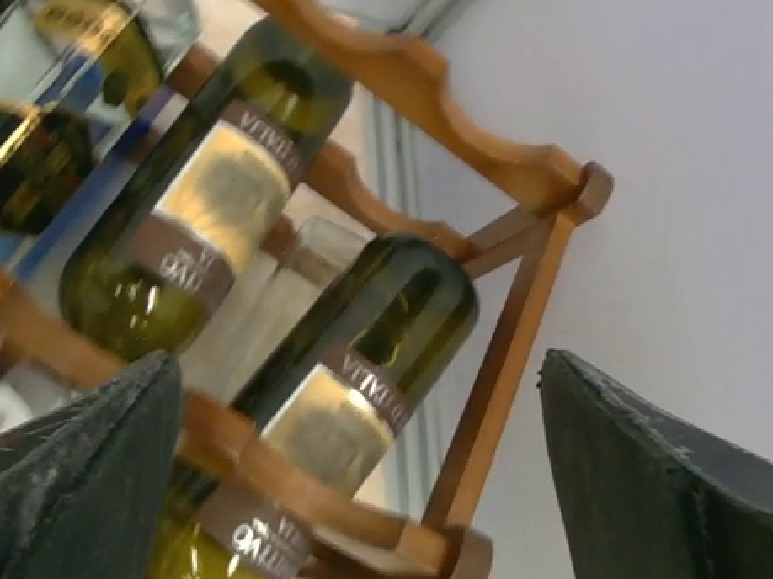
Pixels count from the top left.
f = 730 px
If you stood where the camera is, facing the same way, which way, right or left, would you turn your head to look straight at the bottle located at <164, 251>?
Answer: left
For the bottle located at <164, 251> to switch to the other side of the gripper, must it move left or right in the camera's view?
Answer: right
